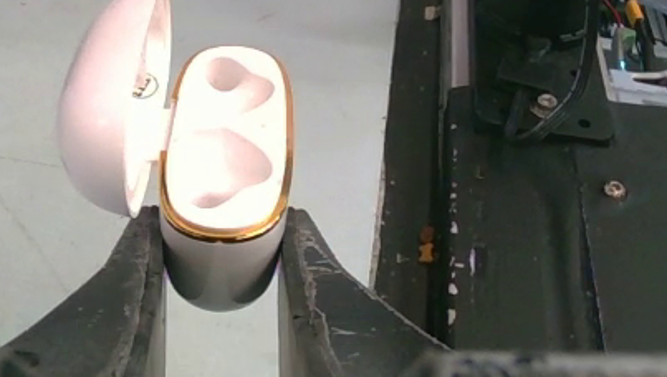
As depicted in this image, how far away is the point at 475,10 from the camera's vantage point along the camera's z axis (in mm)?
426

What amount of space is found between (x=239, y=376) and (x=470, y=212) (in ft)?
0.44

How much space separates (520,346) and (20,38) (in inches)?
12.28

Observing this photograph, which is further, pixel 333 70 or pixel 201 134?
pixel 333 70

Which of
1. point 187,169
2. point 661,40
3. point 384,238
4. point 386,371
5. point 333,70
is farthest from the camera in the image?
point 661,40

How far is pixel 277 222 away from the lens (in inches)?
4.57

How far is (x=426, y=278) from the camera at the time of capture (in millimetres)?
338

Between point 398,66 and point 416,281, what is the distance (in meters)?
0.15

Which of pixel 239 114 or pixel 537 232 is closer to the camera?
pixel 239 114

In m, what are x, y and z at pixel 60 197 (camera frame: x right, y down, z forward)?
(-0.129, 0.005, 0.324)

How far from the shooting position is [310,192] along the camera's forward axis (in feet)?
1.13

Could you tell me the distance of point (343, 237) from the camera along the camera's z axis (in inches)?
12.95

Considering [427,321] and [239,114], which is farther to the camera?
[427,321]

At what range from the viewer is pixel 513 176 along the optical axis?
0.36 m

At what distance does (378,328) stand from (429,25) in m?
0.40

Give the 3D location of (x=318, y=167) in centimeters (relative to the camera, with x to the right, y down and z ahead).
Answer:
(-0.8, -1.1, 35.5)

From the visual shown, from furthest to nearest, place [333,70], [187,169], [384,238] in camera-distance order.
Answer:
[333,70], [384,238], [187,169]

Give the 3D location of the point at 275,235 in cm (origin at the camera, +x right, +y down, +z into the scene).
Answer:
(-1.0, 0.8, 11.8)

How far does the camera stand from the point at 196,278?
0.12 metres

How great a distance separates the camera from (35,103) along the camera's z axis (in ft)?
1.19

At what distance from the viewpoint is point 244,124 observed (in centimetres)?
12.2

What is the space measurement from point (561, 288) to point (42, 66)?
0.948ft

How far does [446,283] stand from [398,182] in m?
0.07
